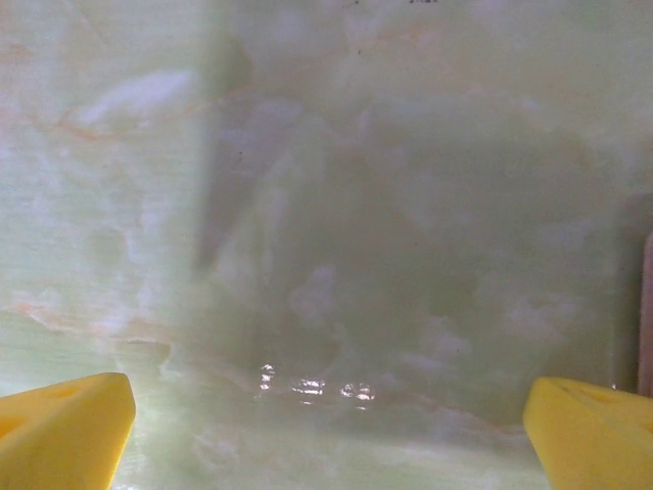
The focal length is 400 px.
- Depth to point (146,357), please. Answer in a sentence.
- The distance between the lens and point (146,357) is 11 cm.
- what is distance of point (160,42) to the camera
Answer in a sentence.
- Looking through the camera, point (160,42) is about 9 cm away.
- Give an estimate of the distance between point (497,85) and point (634,436). Answer in a sentence.
- The vector from point (497,85) to point (634,436) has a length of 7 cm.
- If I drew a straight line from point (146,357) to point (494,339), how long would it be? Answer in a sentence.
- The real-world distance between point (146,357) and point (494,339) is approximately 9 cm.
- Is point (437,144) nearer to the camera than point (634,436), or the other way round? Answer in a sentence.
- Weighing point (634,436) against point (437,144) for camera distance, the nearer is point (634,436).
